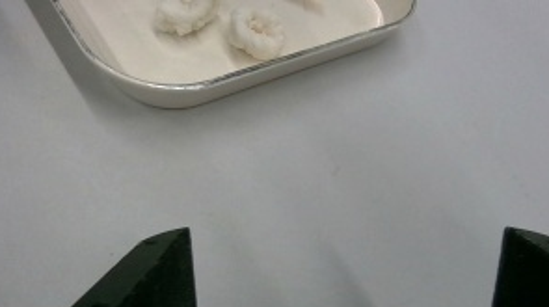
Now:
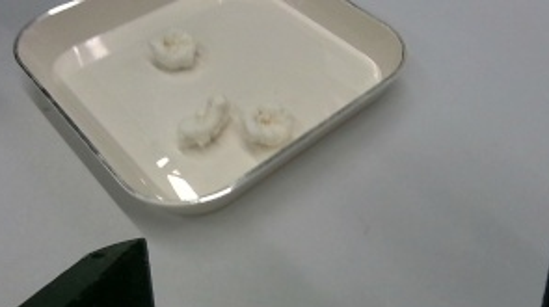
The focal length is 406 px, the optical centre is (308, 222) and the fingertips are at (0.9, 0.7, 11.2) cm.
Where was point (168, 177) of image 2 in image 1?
[132, 55]
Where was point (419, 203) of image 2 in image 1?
[393, 158]
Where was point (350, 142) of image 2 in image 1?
[339, 79]
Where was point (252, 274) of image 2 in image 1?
[207, 184]
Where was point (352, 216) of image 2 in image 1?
[325, 153]
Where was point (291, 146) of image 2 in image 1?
[280, 58]
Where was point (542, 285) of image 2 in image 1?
[494, 271]
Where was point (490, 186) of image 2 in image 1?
[461, 159]
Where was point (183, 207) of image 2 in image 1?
[145, 88]
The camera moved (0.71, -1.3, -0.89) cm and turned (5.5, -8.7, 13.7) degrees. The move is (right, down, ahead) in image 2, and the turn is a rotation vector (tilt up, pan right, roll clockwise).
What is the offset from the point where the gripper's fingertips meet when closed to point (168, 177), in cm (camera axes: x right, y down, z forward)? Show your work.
Same point in image 1: (132, 55)
Lens distortion: small
With the camera's turn undone = (132, 55) rotated by (-5.5, 8.7, -13.7) degrees = (178, 142)
Shift in y = 142 - 177 = -35 px
Pixels from centre = 142 - 222 = -80 px
Depth = (focal length * move down - pixels from centre * move ahead) / shift = (406 * (-1.3) - (-80) * (-0.89)) / (-35) = (-527.8 - 71.2) / (-35) = -599 / (-35) = 17.1 cm
Right of the camera = (x - centre x) * depth / focal length = (168 - 308) * 17.1 / 406 = -5.9 cm
Down from the camera = (y - centre y) * depth / focal length = (177 - 222) * 17.1 / 406 = -1.9 cm
From the fingertips = (right, down, depth) - fingertips = (-5.9, -1.9, 17.1) - (0.9, 0.7, 11.2) = (-6.8, -2.6, 5.9) cm
Between the fingers? no
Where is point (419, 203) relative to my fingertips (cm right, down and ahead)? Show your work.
Same point in image 1: (393, 158)
Lens distortion: small
With the camera's turn undone = (393, 158) rotated by (-5.5, 8.7, -13.7) degrees = (444, 169)
Shift in y = 169 - 203 = -34 px
Pixels from centre = 169 - 222 = -53 px
Depth = (focal length * move down - pixels from centre * move ahead) / shift = (406 * (-1.3) - (-53) * (-0.89)) / (-34) = (-527.8 - 47.17) / (-34) = -574.97 / (-34) = 16.9 cm
Right of the camera = (x - centre x) * depth / focal length = (419 - 308) * 16.9 / 406 = 4.6 cm
Down from the camera = (y - centre y) * depth / focal length = (203 - 222) * 16.9 / 406 = -0.8 cm
From the fingertips = (right, down, depth) - fingertips = (4.6, -0.8, 16.9) - (0.9, 0.7, 11.2) = (3.7, -1.5, 5.7) cm
Between the fingers? no
